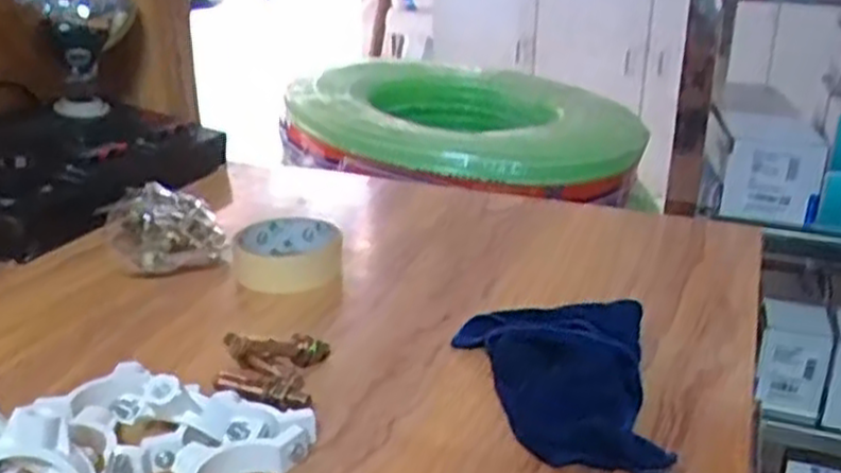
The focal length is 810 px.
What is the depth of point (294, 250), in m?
0.645
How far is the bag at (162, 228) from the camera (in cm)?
70.4
